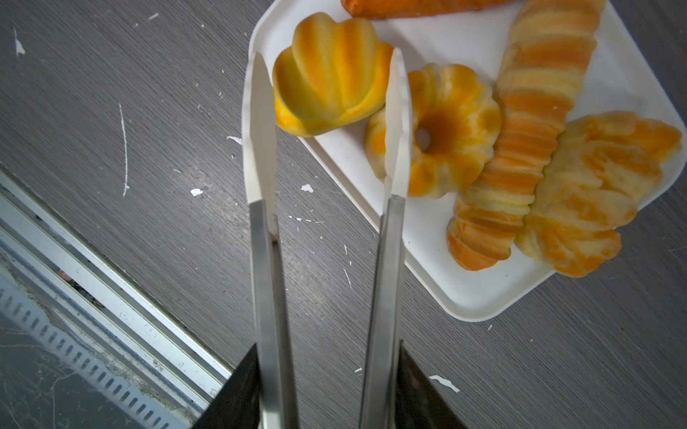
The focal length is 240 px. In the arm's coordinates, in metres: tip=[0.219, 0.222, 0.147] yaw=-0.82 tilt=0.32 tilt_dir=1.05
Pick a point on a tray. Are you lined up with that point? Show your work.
Tray: at (472, 297)
Spot straight below the gripper: (339, 249)
Gap right in the picture ≈ 0.127 m
Gap up in the picture ≈ -0.042 m
Picture right, in the arm's axes = (cos(yaw), sin(yaw)) = (cos(-0.82), sin(-0.82)) = (0.682, -0.731)
Picture up, in the arm's axes = (-sin(yaw), cos(yaw)) = (0.731, 0.682)
Move = gap right × picture right + gap up × picture up = 0.127 × (0.682, -0.731) + (-0.042) × (0.731, 0.682) = (0.056, -0.121) m
New position = tip + move = (0.219, 0.222) + (0.056, -0.121) = (0.275, 0.101) m
Distance to move = √(0.056² + (-0.121)²) = 0.133 m
Lined up (within 0.02 m)? 0.133 ≥ 0.02, so no
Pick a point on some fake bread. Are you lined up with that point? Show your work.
Fake bread: at (532, 123)
Spot straight below the gripper: (339, 249)
Gap right in the picture ≈ 0.135 m
Gap up in the picture ≈ 0.099 m
Picture right, in the arm's axes = (cos(yaw), sin(yaw)) = (cos(-0.82), sin(-0.82)) = (0.682, -0.731)
Picture up, in the arm's axes = (-sin(yaw), cos(yaw)) = (0.731, 0.682)
Move = gap right × picture right + gap up × picture up = 0.135 × (0.682, -0.731) + 0.099 × (0.731, 0.682) = (0.164, -0.031) m
New position = tip + move = (0.219, 0.222) + (0.164, -0.031) = (0.383, 0.191) m
Distance to move = √(0.164² + (-0.031)²) = 0.167 m
Lined up (within 0.02 m)? 0.167 ≥ 0.02, so no
